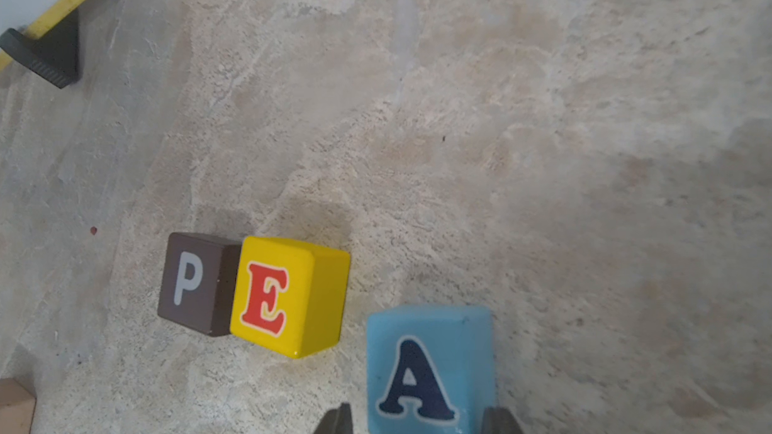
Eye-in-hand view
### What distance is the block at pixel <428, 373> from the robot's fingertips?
It's 1.1 centimetres.

